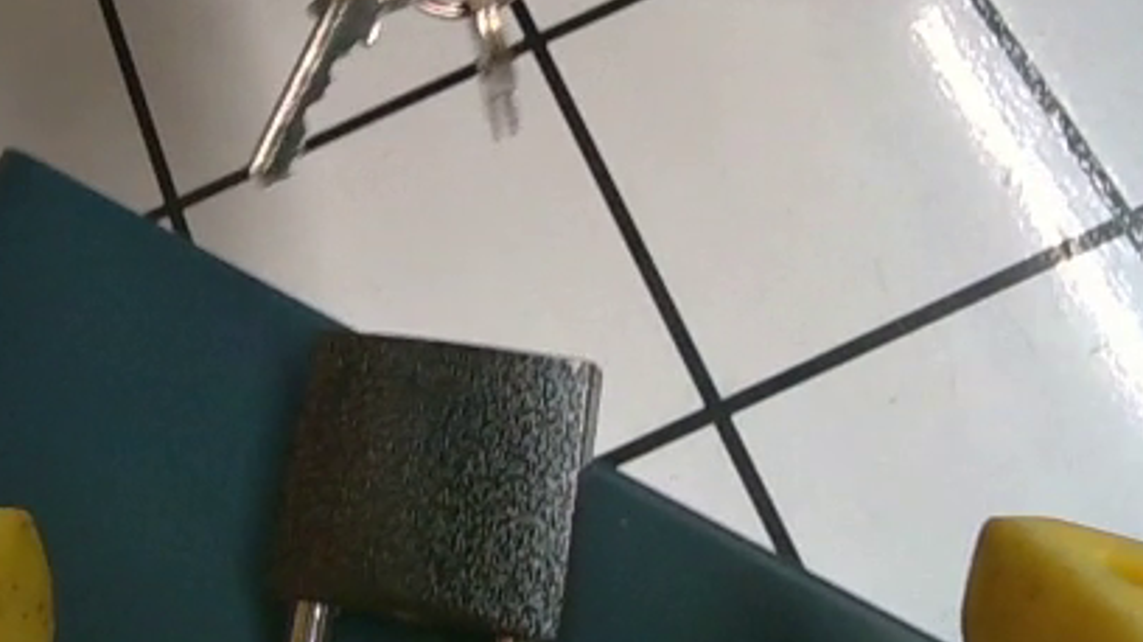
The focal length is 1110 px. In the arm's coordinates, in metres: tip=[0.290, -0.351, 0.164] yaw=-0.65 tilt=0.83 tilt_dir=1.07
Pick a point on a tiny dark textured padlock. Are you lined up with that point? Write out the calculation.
Tiny dark textured padlock: at (441, 477)
Spot straight below the gripper: (534, 573)
Gap right in the image ≈ -0.009 m
Gap up in the image ≈ 0.009 m
Image right, in the arm's axes = (cos(yaw), sin(yaw)) = (cos(-0.65), sin(-0.65)) = (0.796, -0.605)
Image up, in the arm's axes = (-sin(yaw), cos(yaw)) = (0.605, 0.796)
Move = gap right · image right + gap up · image up = -0.009 · (0.796, -0.605) + 0.009 · (0.605, 0.796) = (-0.002, 0.013) m
Goal = tip + move = (0.290, -0.351) + (-0.002, 0.013) = (0.288, -0.338) m
Length of the move = √((-0.002)² + 0.013²) = 0.013 m
Lined up (within 0.02 m)? 0.013 < 0.02, so yes
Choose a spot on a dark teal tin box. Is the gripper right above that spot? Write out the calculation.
Dark teal tin box: at (21, 416)
Spot straight below the gripper: (534, 573)
Gap right in the image ≈ -0.063 m
Gap up in the image ≈ 0.018 m
Image right, in the arm's axes = (cos(yaw), sin(yaw)) = (cos(-0.65), sin(-0.65)) = (0.796, -0.605)
Image up, in the arm's axes = (-sin(yaw), cos(yaw)) = (0.605, 0.796)
Move = gap right · image right + gap up · image up = -0.063 · (0.796, -0.605) + 0.018 · (0.605, 0.796) = (-0.039, 0.052) m
Goal = tip + move = (0.290, -0.351) + (-0.039, 0.052) = (0.251, -0.299) m
Length of the move = √((-0.039)² + 0.052²) = 0.065 m
Lined up (within 0.02 m)? 0.065 ≥ 0.02, so no
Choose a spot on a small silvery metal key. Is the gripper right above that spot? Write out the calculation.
Small silvery metal key: at (301, 85)
Spot straight below the gripper: (534, 573)
Gap right in the image ≈ -0.026 m
Gap up in the image ≈ 0.053 m
Image right, in the arm's axes = (cos(yaw), sin(yaw)) = (cos(-0.65), sin(-0.65)) = (0.796, -0.605)
Image up, in the arm's axes = (-sin(yaw), cos(yaw)) = (0.605, 0.796)
Move = gap right · image right + gap up · image up = -0.026 · (0.796, -0.605) + 0.053 · (0.605, 0.796) = (0.011, 0.058) m
Goal = tip + move = (0.290, -0.351) + (0.011, 0.058) = (0.301, -0.293) m
Length of the move = √(0.011² + 0.058²) = 0.059 m
Lined up (within 0.02 m)? 0.059 ≥ 0.02, so no
